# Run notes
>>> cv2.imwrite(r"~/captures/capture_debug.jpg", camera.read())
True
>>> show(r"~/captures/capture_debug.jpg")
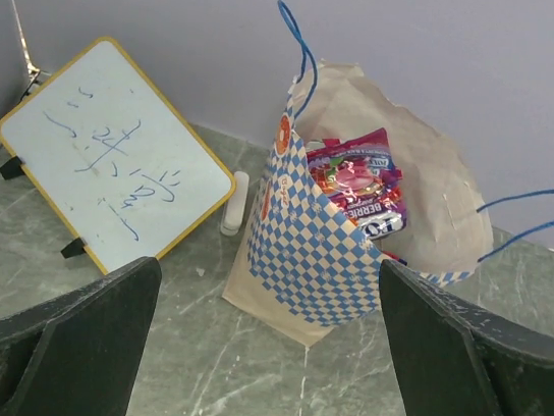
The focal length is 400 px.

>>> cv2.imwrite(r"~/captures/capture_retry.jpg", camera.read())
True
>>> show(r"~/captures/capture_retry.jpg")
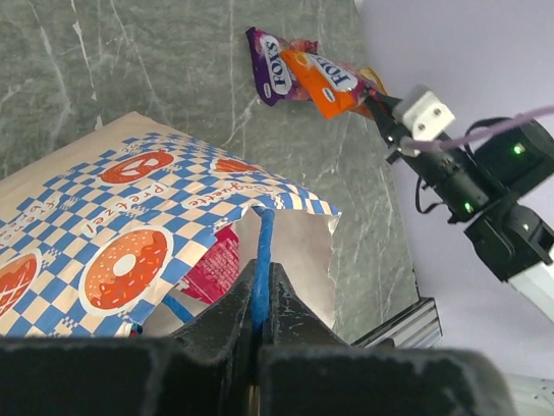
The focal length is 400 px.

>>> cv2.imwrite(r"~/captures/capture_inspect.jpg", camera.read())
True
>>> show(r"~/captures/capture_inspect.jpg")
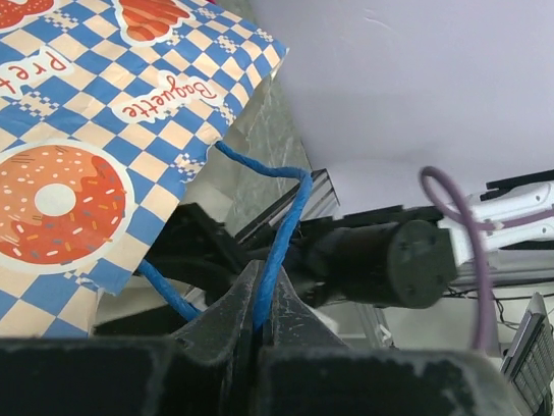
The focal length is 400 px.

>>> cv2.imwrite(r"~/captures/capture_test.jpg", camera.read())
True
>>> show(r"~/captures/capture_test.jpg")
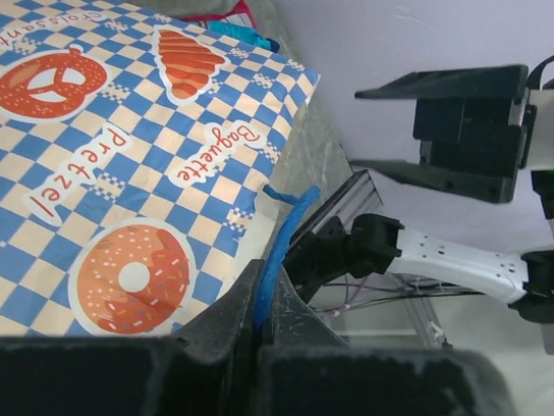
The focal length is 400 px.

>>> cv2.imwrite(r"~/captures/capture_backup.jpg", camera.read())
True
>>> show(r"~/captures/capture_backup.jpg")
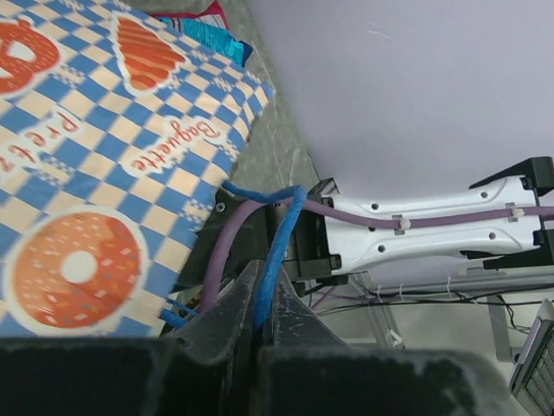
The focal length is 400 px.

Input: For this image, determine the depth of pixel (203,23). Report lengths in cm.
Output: 51.0 cm
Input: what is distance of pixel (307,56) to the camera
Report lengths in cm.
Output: 82.0 cm
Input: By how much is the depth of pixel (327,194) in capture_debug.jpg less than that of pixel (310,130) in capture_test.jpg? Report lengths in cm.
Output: 22.3 cm
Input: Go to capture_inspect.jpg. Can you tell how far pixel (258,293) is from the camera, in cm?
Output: 10.8 cm
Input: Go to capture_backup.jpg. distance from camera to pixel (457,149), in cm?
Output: 76.7 cm
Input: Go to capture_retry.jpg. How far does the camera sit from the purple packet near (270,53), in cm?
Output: 64.5 cm
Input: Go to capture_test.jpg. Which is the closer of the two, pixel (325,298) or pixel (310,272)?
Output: pixel (310,272)
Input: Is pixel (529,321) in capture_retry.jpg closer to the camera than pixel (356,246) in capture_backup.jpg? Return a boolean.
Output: false
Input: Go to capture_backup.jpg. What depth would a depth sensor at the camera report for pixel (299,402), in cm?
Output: 3.1 cm
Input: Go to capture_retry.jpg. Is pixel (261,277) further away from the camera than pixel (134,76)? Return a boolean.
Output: false
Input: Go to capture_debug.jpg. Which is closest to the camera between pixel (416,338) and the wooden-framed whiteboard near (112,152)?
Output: pixel (416,338)
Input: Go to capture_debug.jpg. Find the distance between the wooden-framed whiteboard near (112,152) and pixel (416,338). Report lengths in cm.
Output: 52.3 cm
